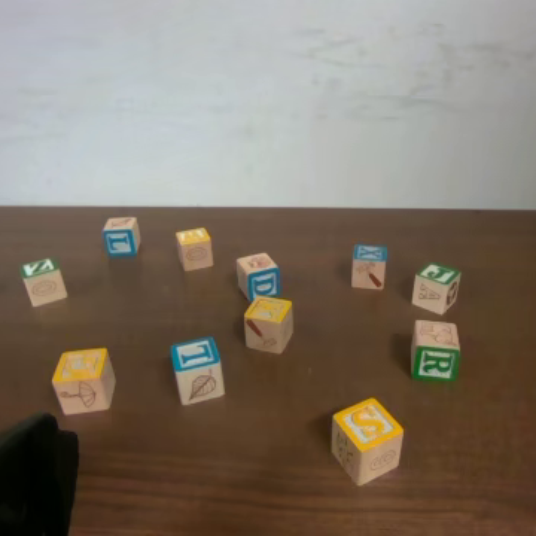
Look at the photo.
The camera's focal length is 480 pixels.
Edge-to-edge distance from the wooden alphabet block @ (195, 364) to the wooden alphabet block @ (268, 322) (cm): 3.8
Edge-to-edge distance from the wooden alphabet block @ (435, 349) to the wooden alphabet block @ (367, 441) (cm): 6.8
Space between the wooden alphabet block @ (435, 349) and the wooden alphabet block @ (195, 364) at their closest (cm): 13.1
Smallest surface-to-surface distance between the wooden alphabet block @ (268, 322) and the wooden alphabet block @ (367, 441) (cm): 9.8
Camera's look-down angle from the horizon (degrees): 30
